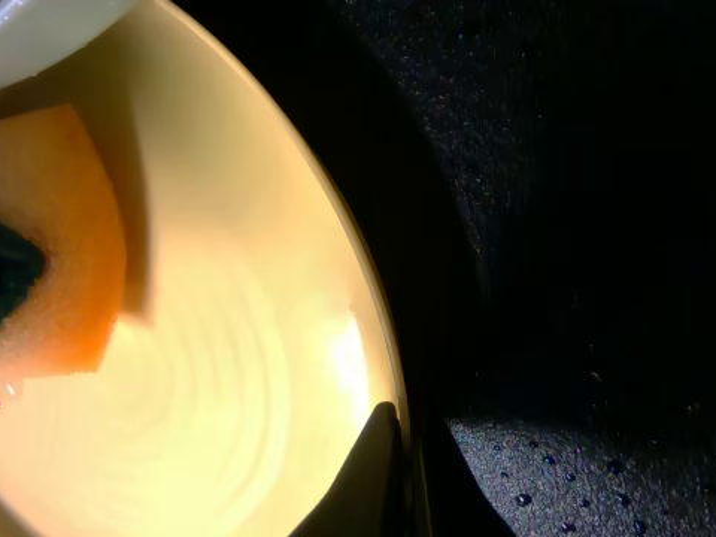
How far from the camera would you say pixel 143,299 is? 125 mm
Can you measure pixel 64,163 to pixel 157,111? 25 mm
How far does pixel 57,218 sit from pixel 127,264? 19 mm
What's the camera's distance to pixel 127,264? 125 mm
For this image, determine the depth of pixel 324,460. 113 mm
